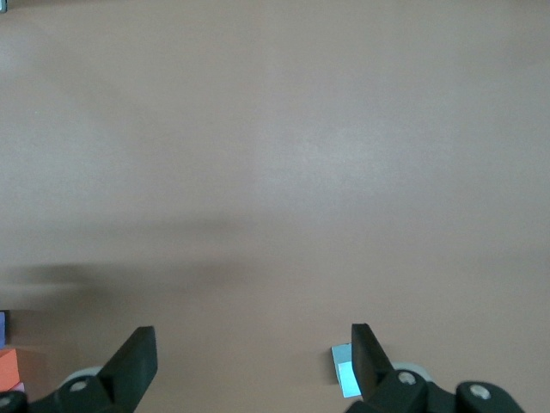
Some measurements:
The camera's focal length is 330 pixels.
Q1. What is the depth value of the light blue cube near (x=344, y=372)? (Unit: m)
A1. 0.539 meters

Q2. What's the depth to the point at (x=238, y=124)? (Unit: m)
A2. 0.559 meters

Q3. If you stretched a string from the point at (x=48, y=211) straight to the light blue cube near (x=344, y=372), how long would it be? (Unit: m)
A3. 0.569 meters

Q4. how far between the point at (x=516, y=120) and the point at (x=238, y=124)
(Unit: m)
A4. 0.472 meters

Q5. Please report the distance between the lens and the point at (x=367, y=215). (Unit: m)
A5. 0.573 meters

